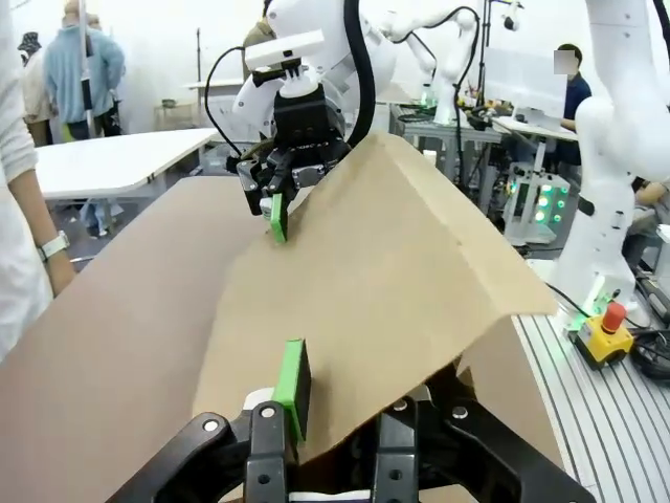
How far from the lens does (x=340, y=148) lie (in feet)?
1.166

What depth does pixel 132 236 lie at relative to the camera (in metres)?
0.566

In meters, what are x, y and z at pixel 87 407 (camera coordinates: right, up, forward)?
(-0.235, -0.142, 0.286)

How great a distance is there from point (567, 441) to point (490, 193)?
2.120 m

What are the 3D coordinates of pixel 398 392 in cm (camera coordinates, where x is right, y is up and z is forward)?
(1.9, -4.1, 11.0)

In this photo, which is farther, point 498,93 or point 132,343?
point 498,93

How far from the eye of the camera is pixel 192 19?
3.327 meters

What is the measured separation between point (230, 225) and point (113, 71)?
209.3cm

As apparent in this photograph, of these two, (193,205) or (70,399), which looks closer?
(70,399)

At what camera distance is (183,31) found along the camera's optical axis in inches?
133.83

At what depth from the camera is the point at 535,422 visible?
296 millimetres

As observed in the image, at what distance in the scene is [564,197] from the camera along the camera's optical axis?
2.285m

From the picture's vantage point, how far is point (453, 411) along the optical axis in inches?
3.96

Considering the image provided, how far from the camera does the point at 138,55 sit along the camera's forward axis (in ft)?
11.568

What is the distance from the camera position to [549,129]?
2.009 meters

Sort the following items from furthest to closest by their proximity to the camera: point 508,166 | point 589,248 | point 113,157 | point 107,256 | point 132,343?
point 508,166, point 113,157, point 589,248, point 107,256, point 132,343

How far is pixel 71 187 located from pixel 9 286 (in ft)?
1.708

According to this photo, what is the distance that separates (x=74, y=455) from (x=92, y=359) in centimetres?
12.0

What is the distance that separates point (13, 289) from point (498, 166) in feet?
8.364

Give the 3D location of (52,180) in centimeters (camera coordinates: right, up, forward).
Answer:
(-78.5, 21.2, 83.5)

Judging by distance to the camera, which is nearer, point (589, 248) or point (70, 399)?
point (70, 399)

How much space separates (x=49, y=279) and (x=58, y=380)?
0.284m

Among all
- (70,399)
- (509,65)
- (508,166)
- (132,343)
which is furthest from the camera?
(508,166)
